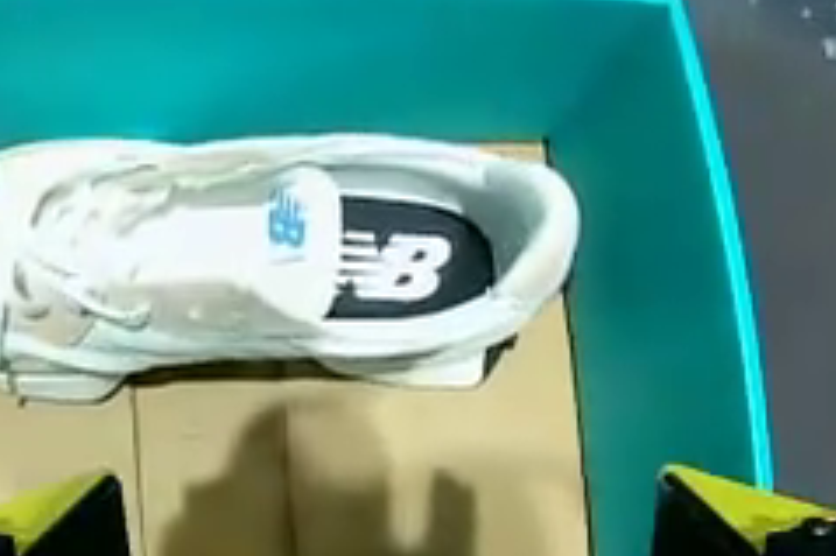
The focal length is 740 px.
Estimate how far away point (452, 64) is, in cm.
29.4
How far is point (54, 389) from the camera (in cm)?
28.4
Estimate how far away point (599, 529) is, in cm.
32.1
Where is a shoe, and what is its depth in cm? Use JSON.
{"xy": [218, 257], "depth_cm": 23.5}
